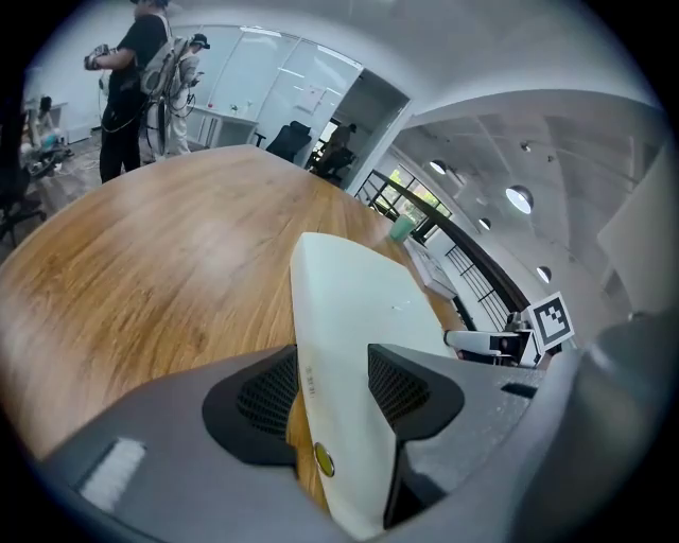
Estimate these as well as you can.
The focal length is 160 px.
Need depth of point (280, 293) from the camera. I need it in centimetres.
21 centimetres

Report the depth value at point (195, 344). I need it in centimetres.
11 centimetres

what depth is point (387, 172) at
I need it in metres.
5.25 metres

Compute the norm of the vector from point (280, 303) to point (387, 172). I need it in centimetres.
650 centimetres

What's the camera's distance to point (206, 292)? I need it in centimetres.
15 centimetres

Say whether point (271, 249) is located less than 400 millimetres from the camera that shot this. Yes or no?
yes

